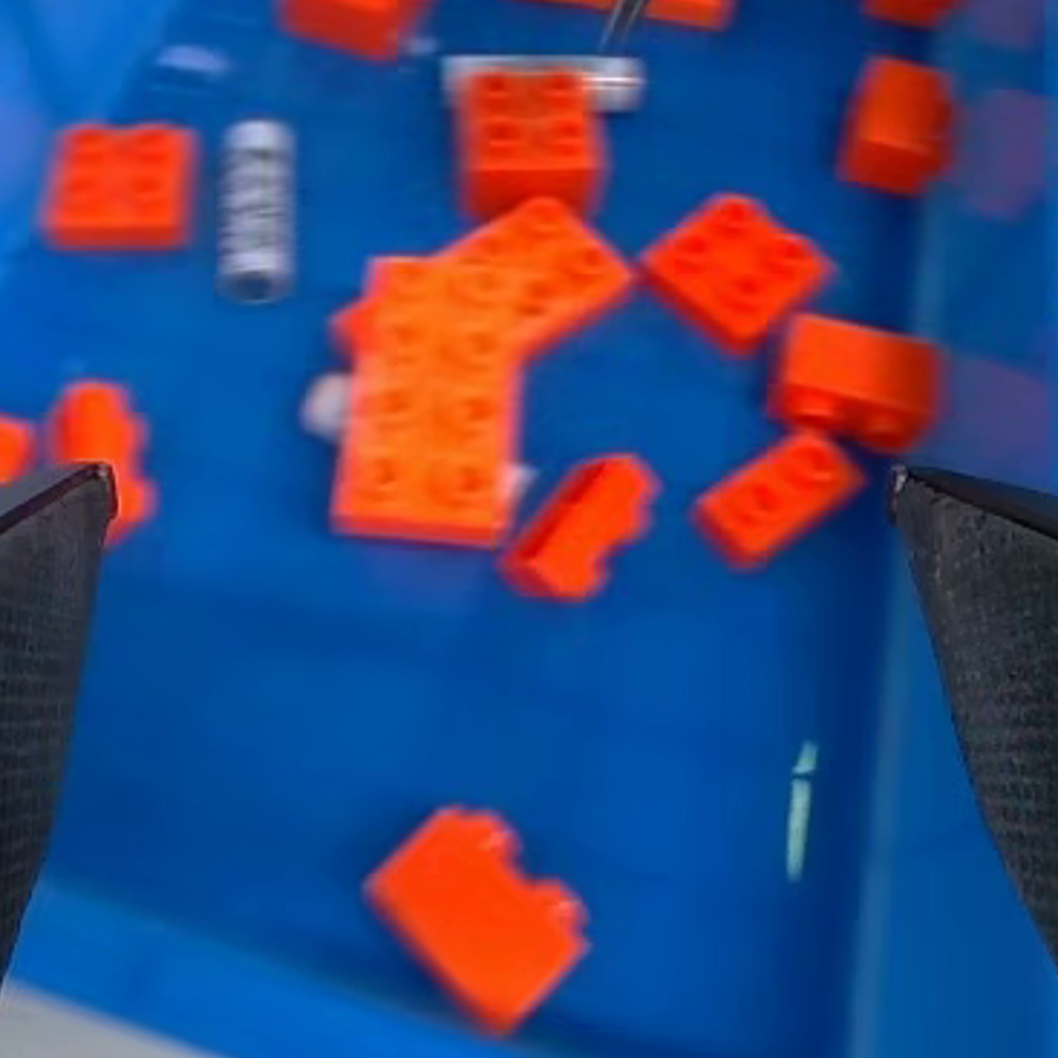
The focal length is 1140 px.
**Question:** Tap the orange brick seen at <497, 932> on its right side, camera view. Does the orange brick seen at <497, 932> end up closer or farther, relative to the battery seen at <260, 145>?
**Answer:** Closer.

**Question:** Would denying that the orange brick seen at <497, 932> is to the right of the battery seen at <260, 145> be a mistake?
**Answer:** Yes.

**Question:** If the items were listed from top to bottom as they appear in the image, would the orange brick seen at <497, 932> come after the battery seen at <260, 145>?
**Answer:** Yes.

